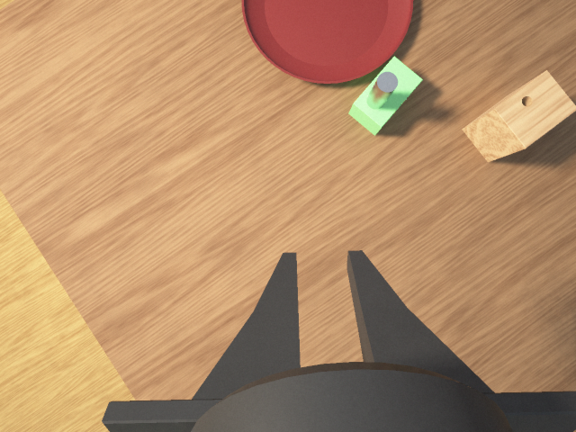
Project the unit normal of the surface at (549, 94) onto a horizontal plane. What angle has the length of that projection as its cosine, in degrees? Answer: 90
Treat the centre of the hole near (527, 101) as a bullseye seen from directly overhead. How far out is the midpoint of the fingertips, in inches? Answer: 9.4
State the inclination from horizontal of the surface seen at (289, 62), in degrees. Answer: 19
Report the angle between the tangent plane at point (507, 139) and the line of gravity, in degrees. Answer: 0
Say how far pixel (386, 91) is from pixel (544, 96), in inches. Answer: 5.7
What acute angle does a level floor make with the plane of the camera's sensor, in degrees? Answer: 3
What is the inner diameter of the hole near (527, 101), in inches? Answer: 0.4
